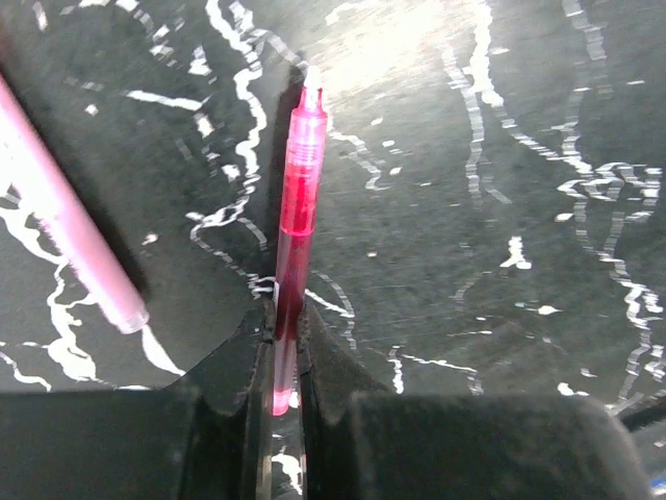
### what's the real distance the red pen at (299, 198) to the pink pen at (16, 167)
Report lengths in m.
0.07 metres

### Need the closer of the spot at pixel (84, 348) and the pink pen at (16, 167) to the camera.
the pink pen at (16, 167)

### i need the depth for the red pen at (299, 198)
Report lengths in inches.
5 inches

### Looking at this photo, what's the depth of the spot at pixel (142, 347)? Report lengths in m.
0.15 metres

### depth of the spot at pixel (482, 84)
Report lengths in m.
0.13 metres

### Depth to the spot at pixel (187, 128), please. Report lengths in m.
0.12 metres

